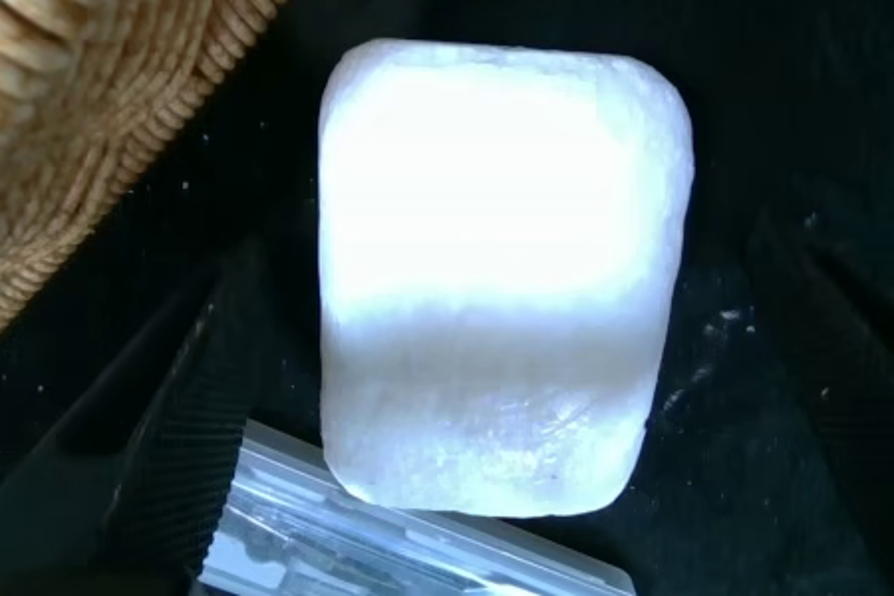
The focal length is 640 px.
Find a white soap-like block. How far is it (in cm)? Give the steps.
Location: (505, 271)
Edges: (483, 515), (512, 47)
Span in pixels = √((512 - 483)² + (515 - 47)²) = 469 px
Actual span ≈ 8.2 cm
Distance = focal length · actual span / span in pixels = 640 · 8.2 / 469 = 11.2 cm
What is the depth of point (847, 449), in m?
0.091
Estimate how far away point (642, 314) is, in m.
0.107
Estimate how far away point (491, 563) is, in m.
0.140
